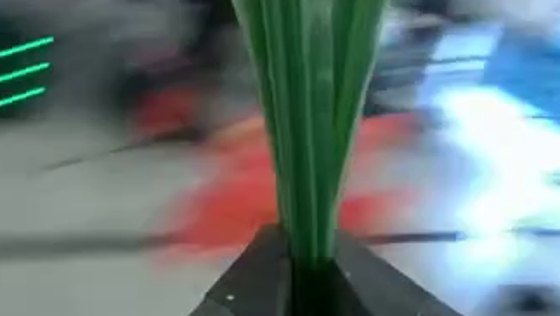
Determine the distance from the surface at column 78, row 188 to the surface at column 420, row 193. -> 1909 mm
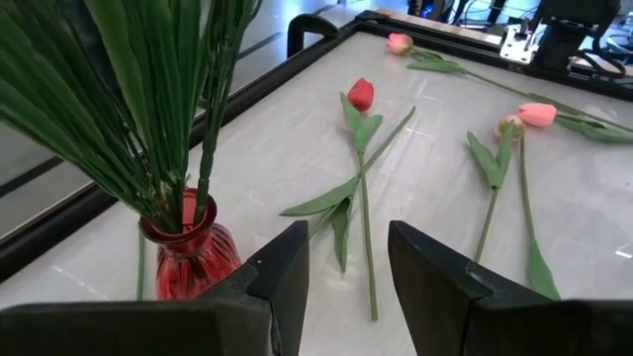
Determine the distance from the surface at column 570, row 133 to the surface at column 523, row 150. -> 102 mm
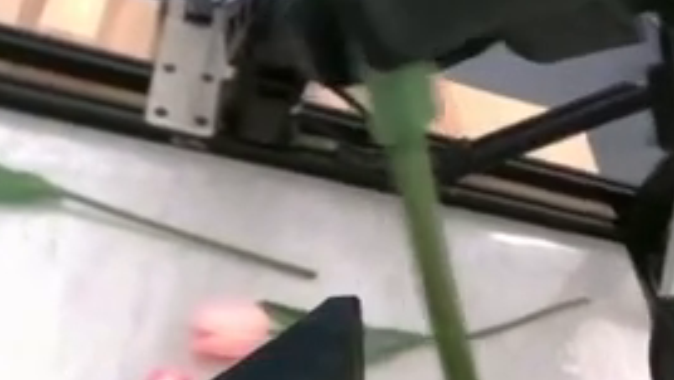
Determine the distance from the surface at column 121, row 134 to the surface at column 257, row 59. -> 115 mm
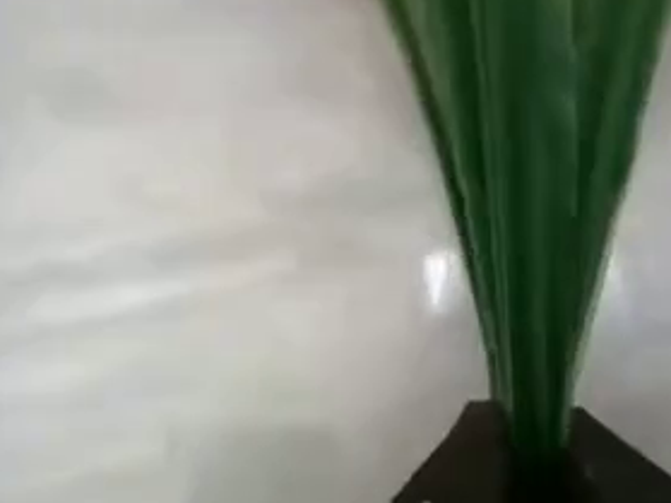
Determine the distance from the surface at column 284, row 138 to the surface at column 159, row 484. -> 59 mm
